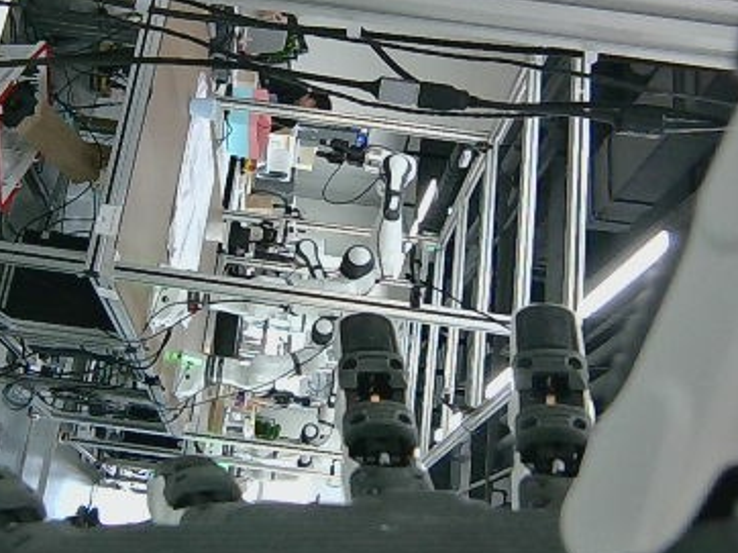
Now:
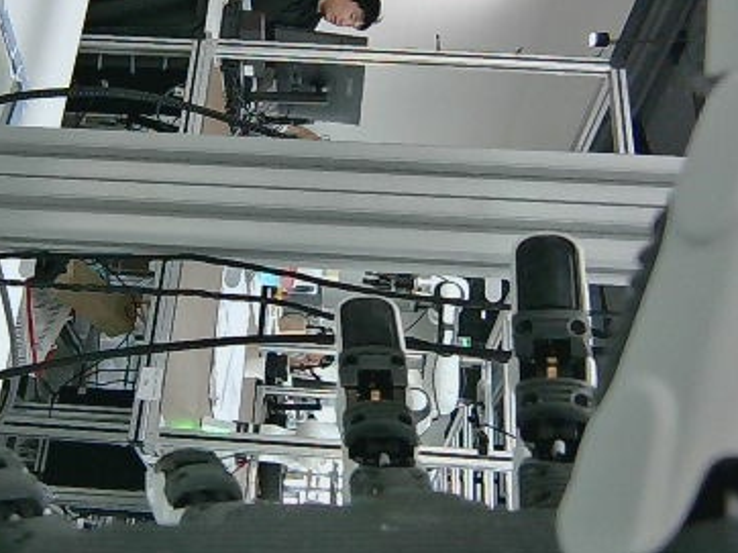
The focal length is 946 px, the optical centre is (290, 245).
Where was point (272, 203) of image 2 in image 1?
out of view
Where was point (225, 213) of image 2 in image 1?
out of view
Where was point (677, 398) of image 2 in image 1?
moved
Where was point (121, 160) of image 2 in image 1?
out of view
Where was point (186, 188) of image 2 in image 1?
out of view
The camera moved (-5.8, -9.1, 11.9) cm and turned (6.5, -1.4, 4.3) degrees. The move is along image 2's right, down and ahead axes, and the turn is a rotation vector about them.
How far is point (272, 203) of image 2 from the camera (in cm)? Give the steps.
Match in image 1: out of view, so can't triangulate
Depth ≈ 46.2 cm
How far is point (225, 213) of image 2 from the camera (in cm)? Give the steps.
Match in image 1: out of view, so can't triangulate
Depth ≈ 46.8 cm
